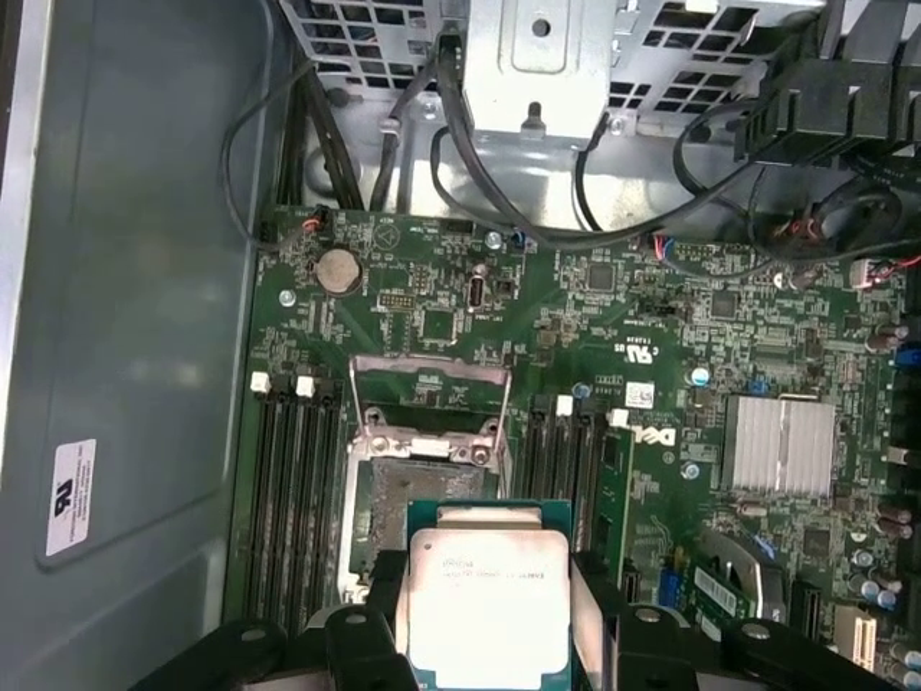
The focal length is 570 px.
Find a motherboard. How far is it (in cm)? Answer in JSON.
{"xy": [772, 514], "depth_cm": 26.2}
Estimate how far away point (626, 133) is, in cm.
28.2
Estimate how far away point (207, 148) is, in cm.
21.6
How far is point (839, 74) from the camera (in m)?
0.19
